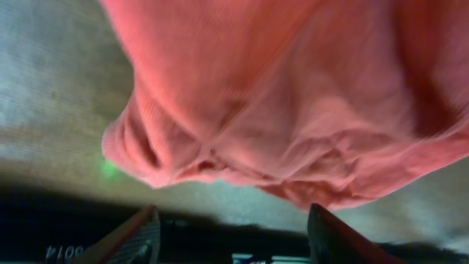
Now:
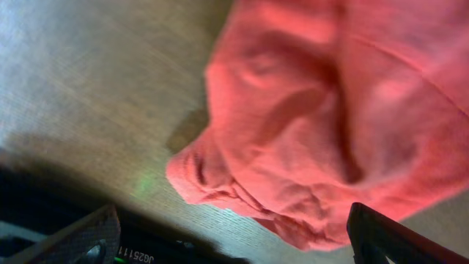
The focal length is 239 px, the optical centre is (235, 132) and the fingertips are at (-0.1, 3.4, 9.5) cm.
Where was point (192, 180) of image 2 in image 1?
[142, 161]
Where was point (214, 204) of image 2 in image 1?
[197, 179]
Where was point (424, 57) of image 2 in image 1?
out of view
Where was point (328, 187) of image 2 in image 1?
[355, 133]
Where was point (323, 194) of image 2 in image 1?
[348, 144]
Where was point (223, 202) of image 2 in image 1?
[207, 175]
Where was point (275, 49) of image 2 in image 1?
out of view
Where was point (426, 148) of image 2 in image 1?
out of view
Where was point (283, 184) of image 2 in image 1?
[291, 143]
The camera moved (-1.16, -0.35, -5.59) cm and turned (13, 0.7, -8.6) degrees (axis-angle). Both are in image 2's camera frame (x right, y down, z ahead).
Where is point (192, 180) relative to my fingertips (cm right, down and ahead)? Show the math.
Same point in image 1: (142, 161)
Lens distortion: small
With the camera's turn undone = (142, 161) rotated by (-13, -0.7, 8.6) degrees = (126, 203)
Shift in x = 126 − 192 = -66 px
Pixels from centre = 126 − 235 = -109 px
Depth = (focal length × move right − pixels from centre × move ahead) / shift = (239 × (-1.16) − (-109) × (-5.59)) / (-66) = (-277.24 − 609.31) / (-66) = -886.55 / (-66) = 13.4 cm
Right of the camera = (x − centre x) × depth / focal length = (192 − 235) × 13.4 / 239 = -2.4 cm
Down from the camera = (y − centre y) × depth / focal length = (180 − 132) × 13.4 / 239 = 2.7 cm
Offset = (right, down, depth) − fingertips = (-2.4, 2.7, 13.4) − (-0.1, 3.4, 9.5) = (-2.3, -0.7, 3.9) cm
Between the fingers? no
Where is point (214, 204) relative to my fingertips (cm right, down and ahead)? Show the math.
Same point in image 1: (197, 179)
Lens distortion: small
With the camera's turn undone = (197, 179) rotated by (-13, -0.7, 8.6) degrees = (180, 232)
Shift in x = 180 − 214 = -34 px
Pixels from centre = 180 − 235 = -55 px
Depth = (focal length × move right − pixels from centre × move ahead) / shift = (239 × (-1.16) − (-55) × (-5.59)) / (-34) = (-277.24 − 307.45) / (-34) = -584.69 / (-34) = 17.2 cm
Right of the camera = (x − centre x) × depth / focal length = (214 − 235) × 17.2 / 239 = -1.5 cm
Down from the camera = (y − centre y) × depth / focal length = (204 − 132) × 17.2 / 239 = 5.2 cm
Offset = (right, down, depth) − fingertips = (-1.5, 5.2, 17.2) − (-0.1, 3.4, 9.5) = (-1.4, 1.8, 7.7) cm
Between the fingers? no
